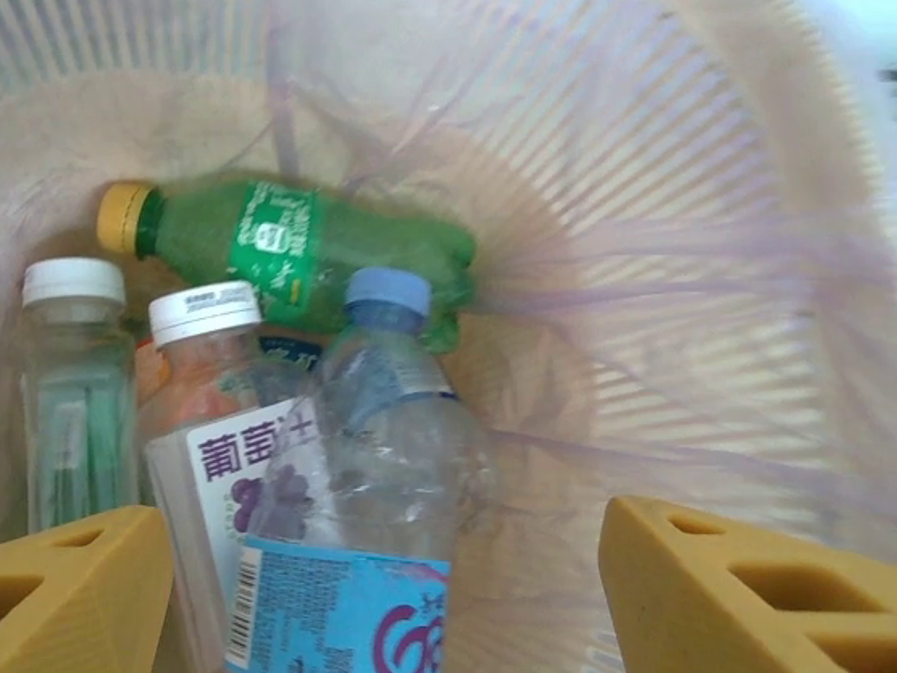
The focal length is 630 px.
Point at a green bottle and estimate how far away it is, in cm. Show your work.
Location: (300, 246)
Opposite edges: (98, 214), (474, 294)
Size in the image = √((474 - 98)² + (294 - 214)²) = 384 px
True size ≈ 16.4 cm
Depth = focal length · true size / size in the image = 630 · 16.4 / 384 = 26.9 cm
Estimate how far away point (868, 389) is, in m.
0.14
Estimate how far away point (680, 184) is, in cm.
18.7
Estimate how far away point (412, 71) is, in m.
0.20
